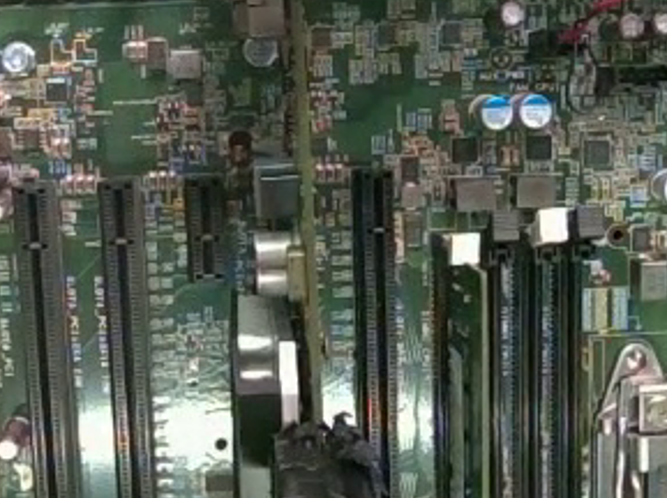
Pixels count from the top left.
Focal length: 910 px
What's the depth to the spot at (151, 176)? 8.7 inches.
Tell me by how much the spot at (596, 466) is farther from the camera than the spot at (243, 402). 3.2 inches.
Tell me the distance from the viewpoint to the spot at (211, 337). 9.0 inches.
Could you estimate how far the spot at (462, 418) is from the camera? 9.0 inches.
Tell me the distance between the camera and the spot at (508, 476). 9.5 inches.
